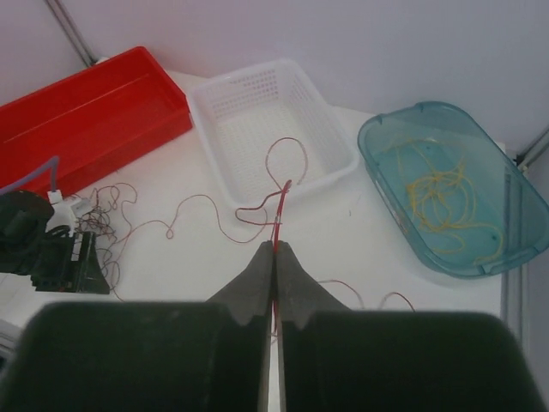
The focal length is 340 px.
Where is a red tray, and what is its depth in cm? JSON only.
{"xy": [104, 116], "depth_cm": 85.2}
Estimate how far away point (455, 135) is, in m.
0.729
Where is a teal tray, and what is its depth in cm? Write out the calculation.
Location: (467, 212)
Edges: (405, 108), (506, 269)
Size in the image = √((506 - 405)² + (269 - 108)²) = 190 px
Real size ≈ 37.5 cm
Depth = focal length × real size / size in the image = 340 × 37.5 / 190 = 67.1 cm
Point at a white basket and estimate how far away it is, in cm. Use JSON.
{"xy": [249, 107], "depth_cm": 81.9}
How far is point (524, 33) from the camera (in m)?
0.560
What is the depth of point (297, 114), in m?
0.801
